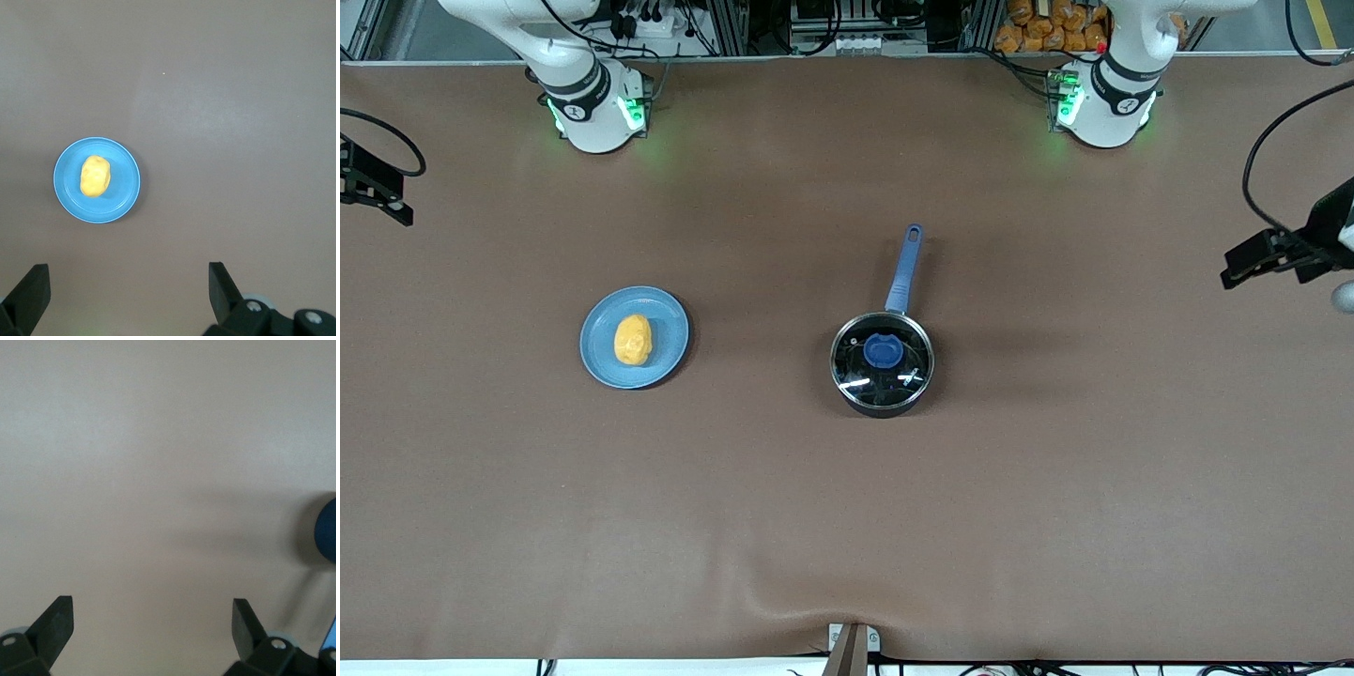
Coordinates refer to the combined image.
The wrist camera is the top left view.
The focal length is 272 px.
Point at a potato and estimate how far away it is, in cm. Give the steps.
Location: (94, 176)
Endpoints: (95, 155), (95, 197)
Apparent span = 197 − 155 = 42 px
Actual span ≈ 9.0 cm
Distance = focal length × actual span / apparent span = 272 × 9.0 / 42 = 58.3 cm
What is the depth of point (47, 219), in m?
0.656
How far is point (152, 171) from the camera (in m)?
0.629
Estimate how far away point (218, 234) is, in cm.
64.2
